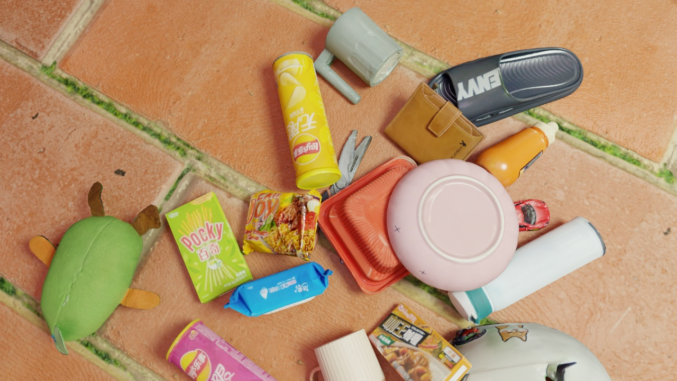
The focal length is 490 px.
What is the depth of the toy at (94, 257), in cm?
74.0
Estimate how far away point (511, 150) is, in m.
0.720
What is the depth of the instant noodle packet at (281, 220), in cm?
73.9
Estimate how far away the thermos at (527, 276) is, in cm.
71.0
